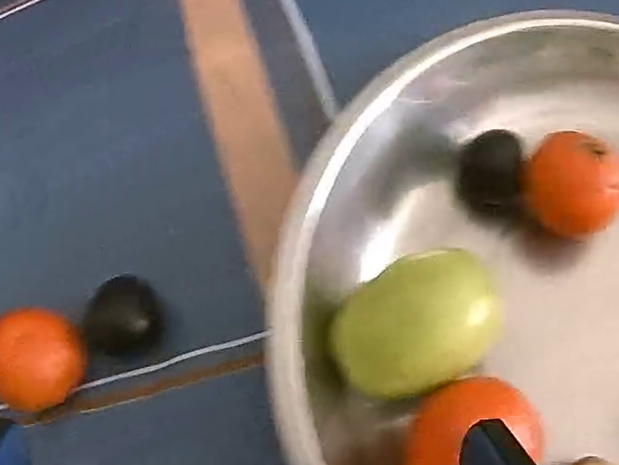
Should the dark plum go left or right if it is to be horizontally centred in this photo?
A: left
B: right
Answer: B
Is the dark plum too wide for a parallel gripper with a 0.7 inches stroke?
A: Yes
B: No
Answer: A
